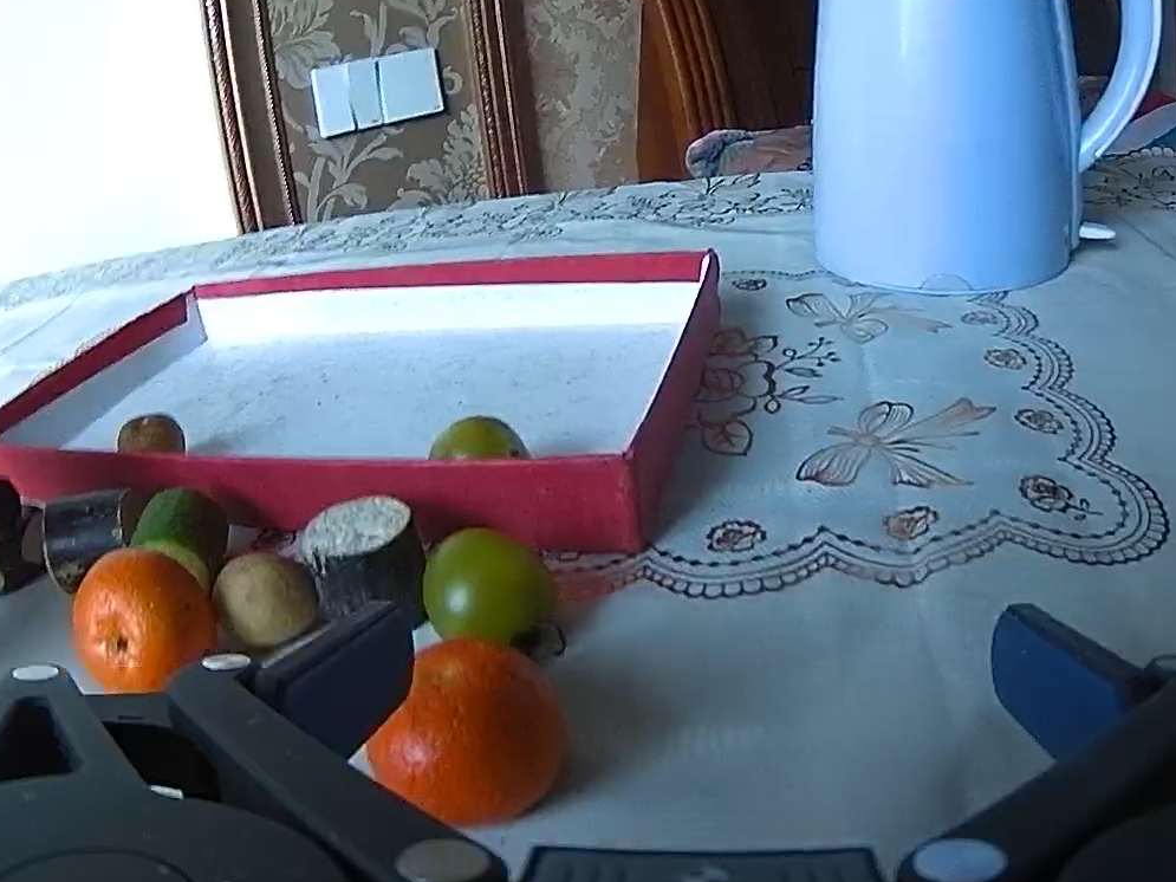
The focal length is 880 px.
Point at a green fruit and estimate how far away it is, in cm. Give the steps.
Position in the image: (488, 588)
Edges: (425, 578), (555, 593)
Apparent span = sqrt((555 - 425)**2 + (593 - 578)**2) = 131 px
Real span ~ 3.3 cm
Distance = focal length * real span / apparent span = 880 * 3.3 / 131 = 22.2 cm
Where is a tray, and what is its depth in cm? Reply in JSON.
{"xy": [311, 390], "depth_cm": 38.5}
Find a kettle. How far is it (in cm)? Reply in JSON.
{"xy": [954, 146], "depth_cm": 42.0}
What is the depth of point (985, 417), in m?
0.311
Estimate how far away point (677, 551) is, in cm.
25.7
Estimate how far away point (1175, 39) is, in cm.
294.9
